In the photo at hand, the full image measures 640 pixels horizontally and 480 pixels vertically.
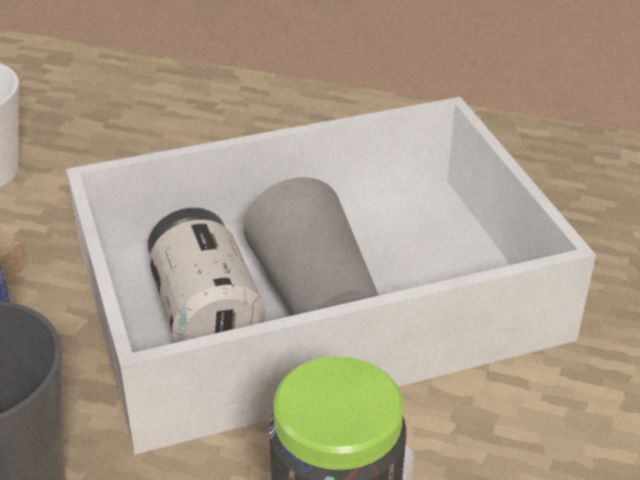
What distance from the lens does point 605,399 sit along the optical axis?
26.13 inches

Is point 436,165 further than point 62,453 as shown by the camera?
Yes

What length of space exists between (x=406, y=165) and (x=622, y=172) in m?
0.184

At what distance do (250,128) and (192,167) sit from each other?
16.3 centimetres

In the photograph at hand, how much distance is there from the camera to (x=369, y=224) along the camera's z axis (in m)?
0.797

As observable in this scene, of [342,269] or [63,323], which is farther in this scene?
[63,323]

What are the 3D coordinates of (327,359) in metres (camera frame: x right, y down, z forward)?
(0.004, 0.056, 0.495)

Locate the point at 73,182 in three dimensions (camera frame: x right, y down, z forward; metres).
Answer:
(-0.168, -0.039, 0.715)

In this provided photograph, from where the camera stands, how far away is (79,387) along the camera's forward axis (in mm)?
669

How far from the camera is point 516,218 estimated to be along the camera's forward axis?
736 mm

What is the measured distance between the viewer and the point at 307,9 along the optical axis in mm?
3052

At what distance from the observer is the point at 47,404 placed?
0.531 m

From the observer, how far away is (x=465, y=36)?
293.0cm

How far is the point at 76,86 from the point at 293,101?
200mm

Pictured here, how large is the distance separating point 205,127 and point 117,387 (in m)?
0.309

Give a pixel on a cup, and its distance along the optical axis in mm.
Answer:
(307,245), 675 mm

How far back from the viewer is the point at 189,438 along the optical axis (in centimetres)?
63.5

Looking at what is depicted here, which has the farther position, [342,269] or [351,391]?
[342,269]
